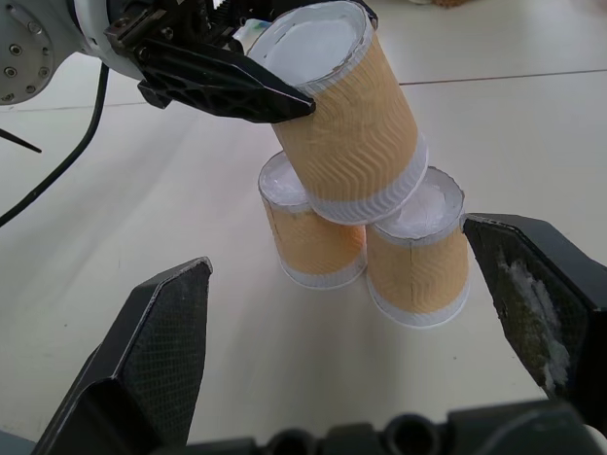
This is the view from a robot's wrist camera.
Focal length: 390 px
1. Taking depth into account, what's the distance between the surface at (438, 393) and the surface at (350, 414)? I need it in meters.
Around 0.051m
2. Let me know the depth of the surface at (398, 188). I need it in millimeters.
Around 179mm
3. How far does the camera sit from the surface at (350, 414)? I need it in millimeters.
Around 217mm
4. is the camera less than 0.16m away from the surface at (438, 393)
Nope
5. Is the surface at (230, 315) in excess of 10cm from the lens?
Yep
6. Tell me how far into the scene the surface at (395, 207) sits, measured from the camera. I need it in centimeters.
Around 18.4cm
